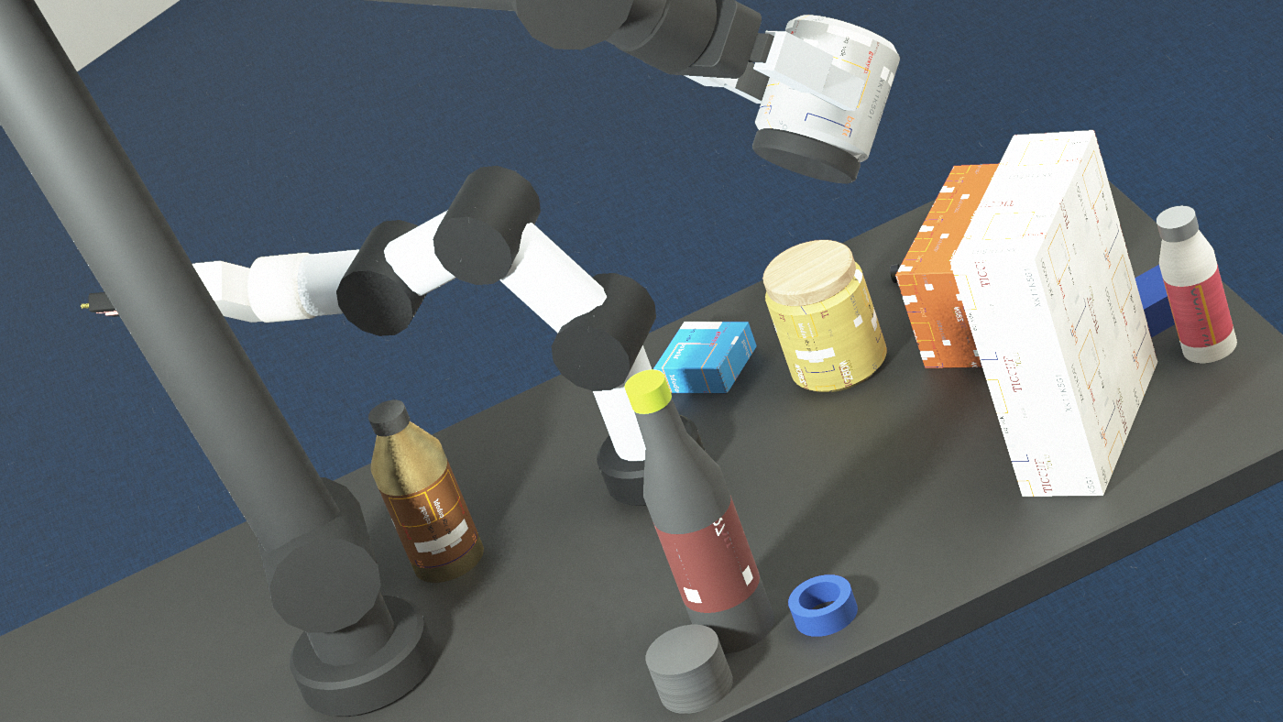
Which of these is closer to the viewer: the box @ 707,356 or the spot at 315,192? the box @ 707,356
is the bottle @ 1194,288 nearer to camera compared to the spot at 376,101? yes
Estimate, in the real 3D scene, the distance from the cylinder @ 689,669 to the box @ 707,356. Best guess: 0.42 m.
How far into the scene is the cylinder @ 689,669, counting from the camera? It's about 2.51 m away.
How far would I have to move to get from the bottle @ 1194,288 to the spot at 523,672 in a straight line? ~0.59 m
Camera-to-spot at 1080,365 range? Depth: 2.55 m.
